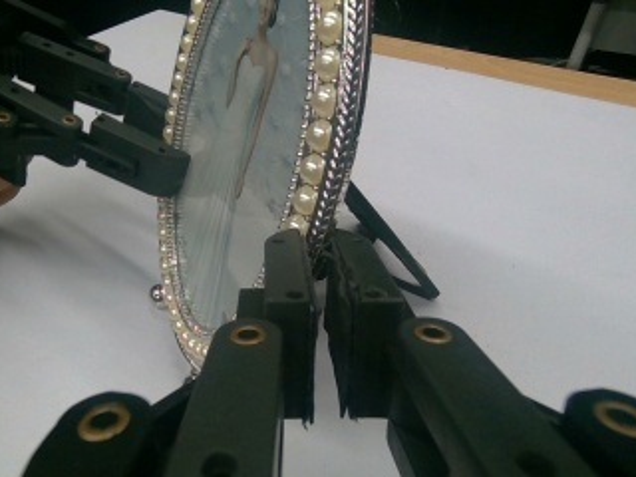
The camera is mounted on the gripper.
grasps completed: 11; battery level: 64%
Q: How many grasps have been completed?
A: 11 grasps have been completed.
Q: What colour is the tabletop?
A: The tabletop is white.
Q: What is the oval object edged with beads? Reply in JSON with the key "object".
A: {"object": "picture frame"}
Q: Could you estimate how far the point at (94, 342) is from the camera? In cm, please.
A: 19.5
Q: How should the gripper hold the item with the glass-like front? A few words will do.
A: Gently, by its rim
